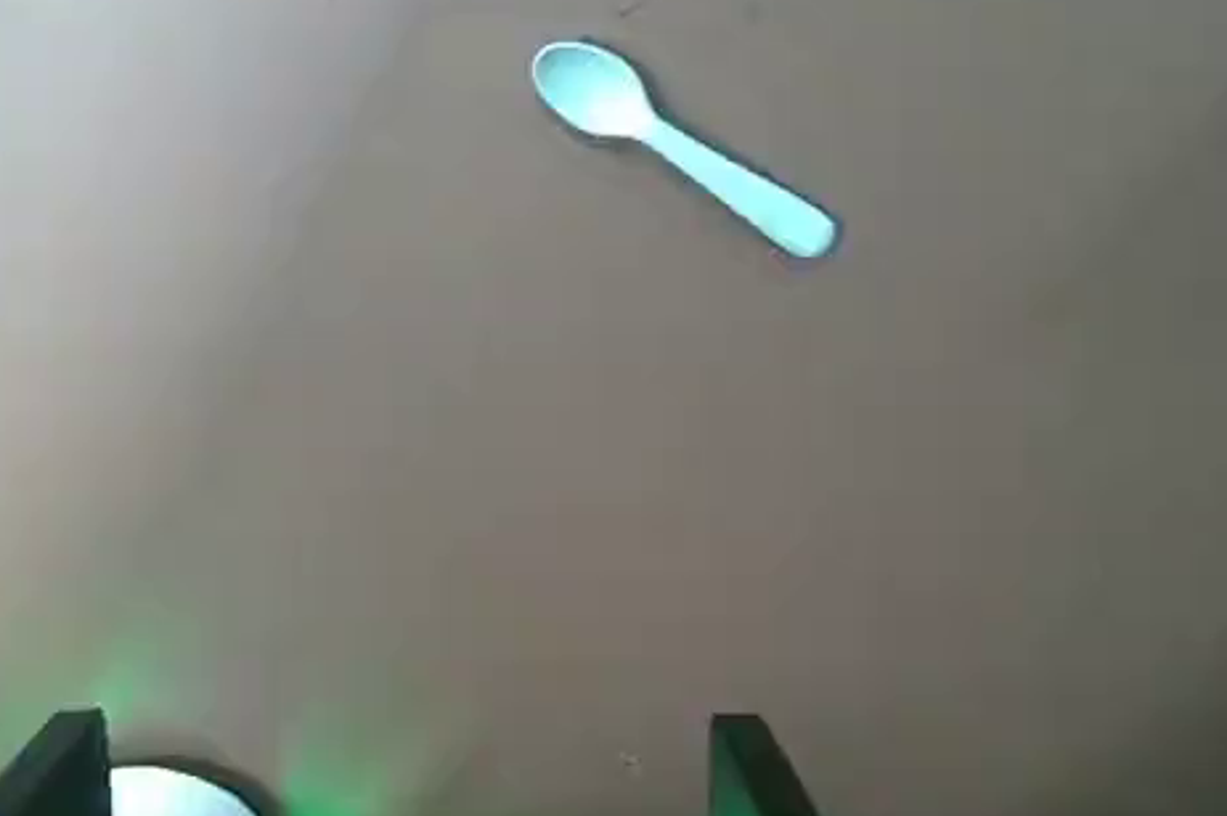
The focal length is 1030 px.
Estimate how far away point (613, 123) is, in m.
0.448
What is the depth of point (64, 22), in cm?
44.0
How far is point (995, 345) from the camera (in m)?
0.492
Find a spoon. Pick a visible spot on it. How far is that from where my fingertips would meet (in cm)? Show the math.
Where the fingertips would meet: pixel (418, 726), depth: about 15.6 cm
Spoon: pixel (682, 154), depth: about 45.3 cm
Forward = object depth - fingertip depth = 45.3 - 15.6 = 29.7 cm
Right of the fingertips: about 10.0 cm
Down from the fingertips: about -14.8 cm
Total distance = sqrt(forward^2 + right^2 + down^2) = sqrt(29.7^2 + 10.0^2 + (-14.8)^2) = 34.7 cm
